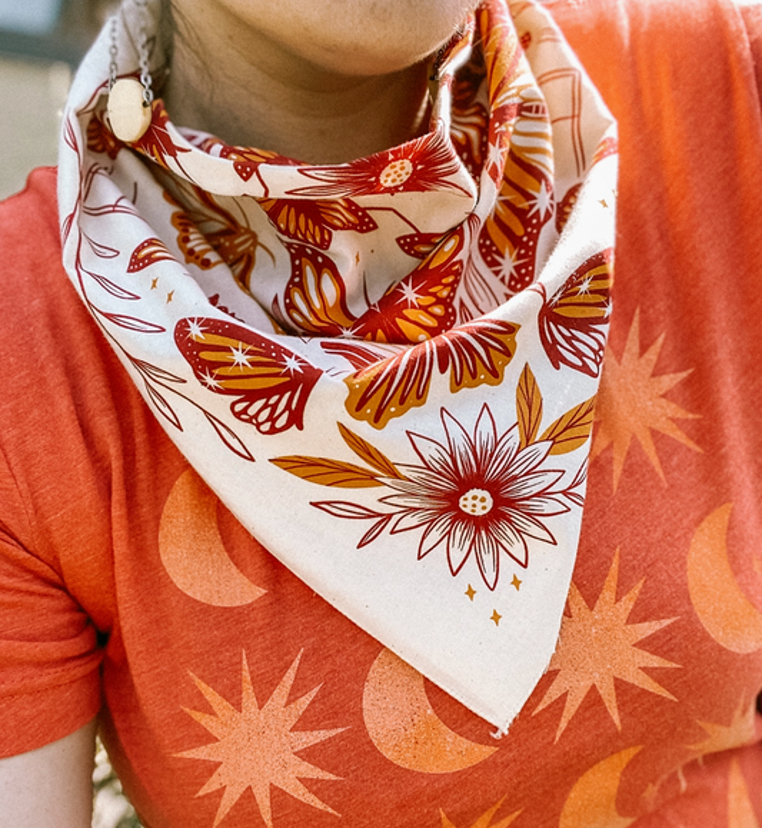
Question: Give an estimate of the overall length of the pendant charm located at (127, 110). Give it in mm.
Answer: 28 mm

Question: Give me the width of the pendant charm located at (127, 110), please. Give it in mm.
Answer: 18 mm

